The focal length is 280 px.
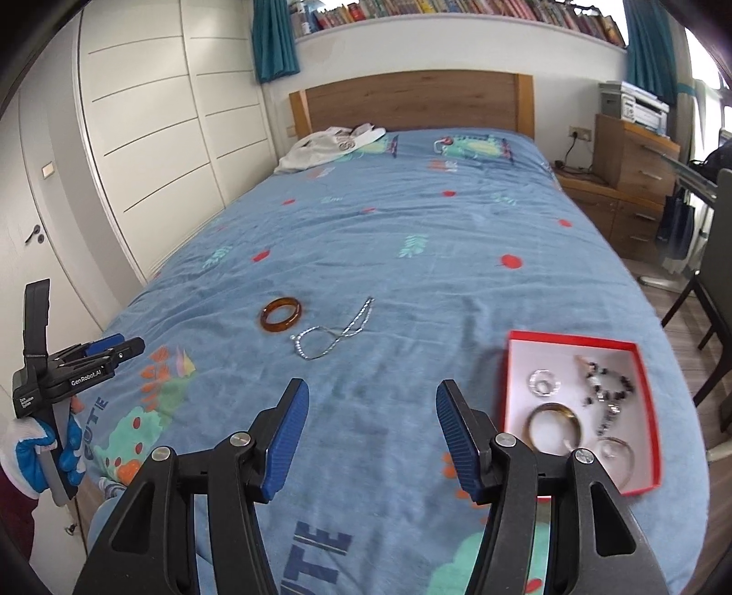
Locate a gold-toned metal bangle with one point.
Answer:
[555,428]

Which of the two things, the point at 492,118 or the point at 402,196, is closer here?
the point at 402,196

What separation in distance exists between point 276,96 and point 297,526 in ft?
7.60

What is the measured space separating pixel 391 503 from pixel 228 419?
24.2cm

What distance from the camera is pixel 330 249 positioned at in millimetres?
603

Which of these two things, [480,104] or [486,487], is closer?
[486,487]

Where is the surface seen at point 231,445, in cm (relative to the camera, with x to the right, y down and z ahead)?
(-4.2, 4.0, 7.1)

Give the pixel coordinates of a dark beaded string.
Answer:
(609, 396)

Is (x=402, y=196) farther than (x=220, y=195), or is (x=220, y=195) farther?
(x=220, y=195)

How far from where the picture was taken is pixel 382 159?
47.03 inches

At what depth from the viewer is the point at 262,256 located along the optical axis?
0.63 metres

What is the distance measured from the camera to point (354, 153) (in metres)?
1.28

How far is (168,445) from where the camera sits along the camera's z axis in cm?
30.3

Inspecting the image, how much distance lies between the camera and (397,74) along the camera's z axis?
1261mm

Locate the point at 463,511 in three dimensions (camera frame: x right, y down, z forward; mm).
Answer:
(90, 197, 218)

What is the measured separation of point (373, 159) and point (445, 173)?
1.400ft

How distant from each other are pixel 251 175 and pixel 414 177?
1.31 metres

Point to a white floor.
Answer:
[515, 366]

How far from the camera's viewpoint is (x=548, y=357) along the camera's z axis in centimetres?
32.4

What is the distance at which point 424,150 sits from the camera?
1180mm
